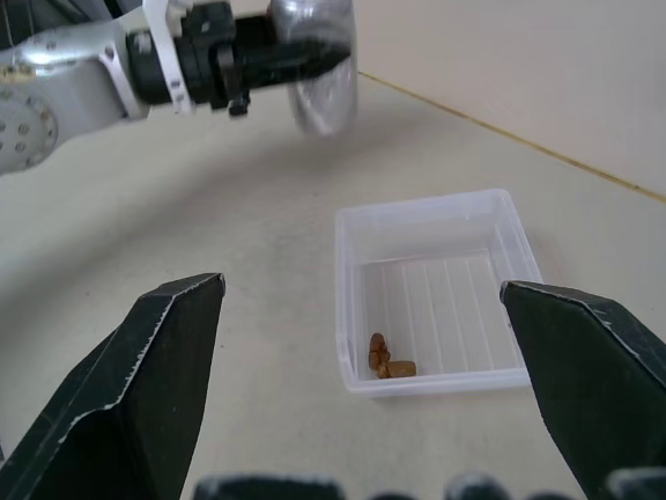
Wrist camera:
The camera sees pixel column 554, row 336 at a depth of 8 cm.
The distance from the camera to pixel column 171, row 462 comes out to 7 cm.
In the real scene, pixel column 353, row 49 and pixel column 148, row 48 are separated by 13 cm, point to point.
By my estimate, pixel column 148, row 48 is 27 cm from the camera.
The actual distance between pixel column 319, row 164 and pixel column 121, row 379 is close to 31 cm.
Pixel column 319, row 164 has a depth from the camera of 36 cm.
